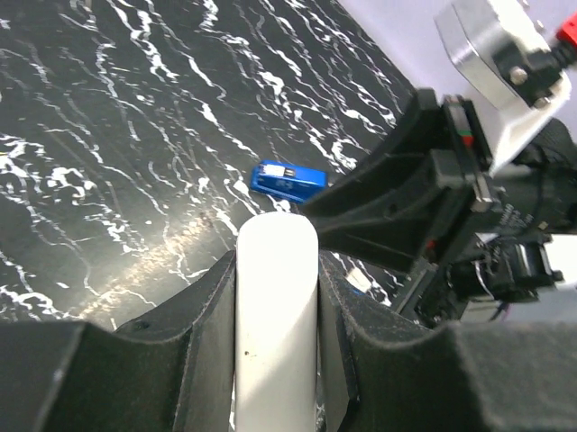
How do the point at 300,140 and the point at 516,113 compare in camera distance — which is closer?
the point at 516,113

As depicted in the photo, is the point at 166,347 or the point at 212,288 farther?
the point at 212,288

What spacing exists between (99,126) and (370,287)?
39.6 centimetres

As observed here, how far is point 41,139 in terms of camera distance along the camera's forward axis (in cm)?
37.4

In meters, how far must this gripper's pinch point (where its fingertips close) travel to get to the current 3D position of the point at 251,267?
0.04

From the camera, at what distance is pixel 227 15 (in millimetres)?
537

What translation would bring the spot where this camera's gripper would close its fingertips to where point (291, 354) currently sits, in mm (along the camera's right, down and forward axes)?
(5, 26, -36)

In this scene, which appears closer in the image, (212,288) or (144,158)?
(212,288)

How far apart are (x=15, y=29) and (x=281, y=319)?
487 mm

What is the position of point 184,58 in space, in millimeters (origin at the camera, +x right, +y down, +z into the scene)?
(-134, -221, 481)

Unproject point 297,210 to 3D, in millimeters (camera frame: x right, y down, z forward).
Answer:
(20, -12, 474)

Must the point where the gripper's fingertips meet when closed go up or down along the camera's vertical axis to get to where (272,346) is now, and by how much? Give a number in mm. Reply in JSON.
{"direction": "down", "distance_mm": 23}

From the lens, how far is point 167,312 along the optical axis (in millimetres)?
83

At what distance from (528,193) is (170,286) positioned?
329mm

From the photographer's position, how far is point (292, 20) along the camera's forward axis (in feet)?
1.94

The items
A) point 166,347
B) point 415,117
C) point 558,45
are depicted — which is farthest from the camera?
point 415,117

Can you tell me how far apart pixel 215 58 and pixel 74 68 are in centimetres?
18.2

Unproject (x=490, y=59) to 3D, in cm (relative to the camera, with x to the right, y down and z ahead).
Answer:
(8.4, -6.4, 14.0)

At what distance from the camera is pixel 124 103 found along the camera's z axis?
0.42 meters

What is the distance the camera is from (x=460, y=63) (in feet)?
0.47

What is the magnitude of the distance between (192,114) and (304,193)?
178 millimetres

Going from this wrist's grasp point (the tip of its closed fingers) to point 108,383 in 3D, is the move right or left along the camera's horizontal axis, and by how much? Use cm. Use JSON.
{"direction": "left", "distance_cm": 1.9}

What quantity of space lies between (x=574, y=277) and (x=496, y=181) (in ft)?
0.99

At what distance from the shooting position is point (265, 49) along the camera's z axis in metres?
0.55

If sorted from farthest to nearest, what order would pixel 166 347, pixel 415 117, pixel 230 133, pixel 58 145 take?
pixel 230 133 > pixel 58 145 > pixel 415 117 > pixel 166 347

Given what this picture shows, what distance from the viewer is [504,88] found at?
5.80 inches

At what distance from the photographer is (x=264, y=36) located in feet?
1.82
